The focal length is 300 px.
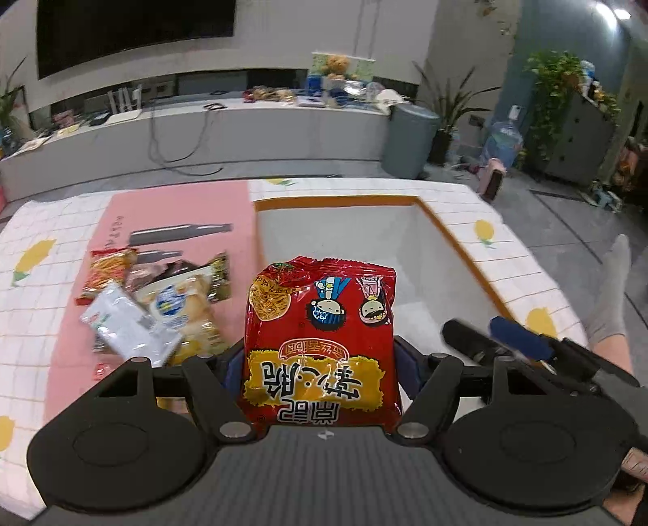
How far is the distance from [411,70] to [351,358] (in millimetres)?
2014

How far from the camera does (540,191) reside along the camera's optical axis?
78.01 inches

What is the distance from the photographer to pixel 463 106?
1.600m

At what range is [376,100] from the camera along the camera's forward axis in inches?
58.86

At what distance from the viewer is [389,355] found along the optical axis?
0.411 feet

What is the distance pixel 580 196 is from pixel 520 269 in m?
3.035

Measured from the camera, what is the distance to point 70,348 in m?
0.265

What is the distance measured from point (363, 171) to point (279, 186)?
112.8 cm

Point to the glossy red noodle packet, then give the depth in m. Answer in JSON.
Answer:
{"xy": [320, 336], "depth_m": 0.124}

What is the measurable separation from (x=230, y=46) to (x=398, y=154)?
1.099 m

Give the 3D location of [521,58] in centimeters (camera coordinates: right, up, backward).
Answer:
(148.1, 163.5, -150.2)

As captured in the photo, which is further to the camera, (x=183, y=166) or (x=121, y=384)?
(x=183, y=166)

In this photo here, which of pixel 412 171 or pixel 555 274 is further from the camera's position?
pixel 412 171

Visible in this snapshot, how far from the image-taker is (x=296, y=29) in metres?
1.238

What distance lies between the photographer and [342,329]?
4.96 inches

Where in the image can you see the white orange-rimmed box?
(454,235)

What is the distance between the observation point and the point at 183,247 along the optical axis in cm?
41.2

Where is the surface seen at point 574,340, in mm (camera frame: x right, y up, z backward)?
(420, -112, -378)
